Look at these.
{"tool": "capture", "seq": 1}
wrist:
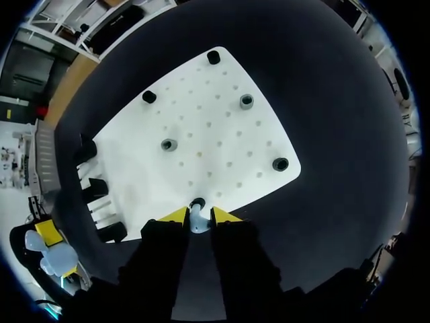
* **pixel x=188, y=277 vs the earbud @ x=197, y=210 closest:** earbud @ x=197, y=210
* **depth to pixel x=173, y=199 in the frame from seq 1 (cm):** 13.4
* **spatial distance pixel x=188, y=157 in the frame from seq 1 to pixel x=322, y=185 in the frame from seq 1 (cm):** 13.8
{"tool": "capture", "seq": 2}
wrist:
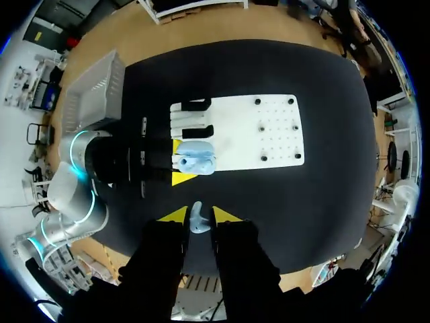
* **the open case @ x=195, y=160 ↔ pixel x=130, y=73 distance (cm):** 39.5
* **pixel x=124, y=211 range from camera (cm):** 35.7
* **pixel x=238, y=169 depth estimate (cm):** 29.0
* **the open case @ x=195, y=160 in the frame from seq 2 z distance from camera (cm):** 18.0
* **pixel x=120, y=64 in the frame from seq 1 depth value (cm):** 16.7
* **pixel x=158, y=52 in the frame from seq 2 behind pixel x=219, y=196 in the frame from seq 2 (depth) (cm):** 80.5
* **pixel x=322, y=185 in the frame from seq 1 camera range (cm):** 10.5
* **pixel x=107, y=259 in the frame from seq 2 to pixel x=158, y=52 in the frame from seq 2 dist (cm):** 275.1
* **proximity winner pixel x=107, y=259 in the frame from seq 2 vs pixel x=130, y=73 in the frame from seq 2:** pixel x=130, y=73 in the frame from seq 2
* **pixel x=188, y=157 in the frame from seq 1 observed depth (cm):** 13.1
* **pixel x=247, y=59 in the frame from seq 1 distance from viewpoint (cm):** 12.4
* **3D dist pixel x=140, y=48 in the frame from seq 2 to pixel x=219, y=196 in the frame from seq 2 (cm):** 176.2
